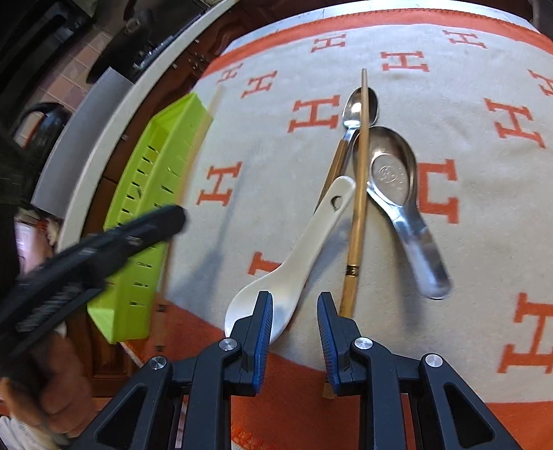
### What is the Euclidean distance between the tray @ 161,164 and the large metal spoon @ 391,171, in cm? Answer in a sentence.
Measured in 3D, the distance from the tray @ 161,164 to the large metal spoon @ 391,171 is 21.3 cm.

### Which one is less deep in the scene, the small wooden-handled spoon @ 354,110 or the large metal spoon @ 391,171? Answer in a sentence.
Depth-wise, of the small wooden-handled spoon @ 354,110 and the large metal spoon @ 391,171, the nearer is the large metal spoon.

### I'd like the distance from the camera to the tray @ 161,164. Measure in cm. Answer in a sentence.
Seen from the camera, the tray @ 161,164 lies at a depth of 21.8 cm.

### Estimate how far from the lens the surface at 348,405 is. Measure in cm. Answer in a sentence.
The distance from the camera to the surface at 348,405 is 9.7 cm.

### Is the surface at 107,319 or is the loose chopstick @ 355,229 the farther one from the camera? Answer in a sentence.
Comparing the surface at 107,319 with the loose chopstick @ 355,229, the object at greater depth is the surface at 107,319.

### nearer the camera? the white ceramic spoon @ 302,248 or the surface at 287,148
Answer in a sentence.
Comparing the white ceramic spoon @ 302,248 and the surface at 287,148, the smaller distance from the camera belongs to the white ceramic spoon @ 302,248.

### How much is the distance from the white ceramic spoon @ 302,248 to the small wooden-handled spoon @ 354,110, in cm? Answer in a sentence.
From the white ceramic spoon @ 302,248 to the small wooden-handled spoon @ 354,110 it is 12.0 cm.

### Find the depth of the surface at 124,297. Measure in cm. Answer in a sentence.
Along the camera's viewing axis, the surface at 124,297 is 18.1 cm out.

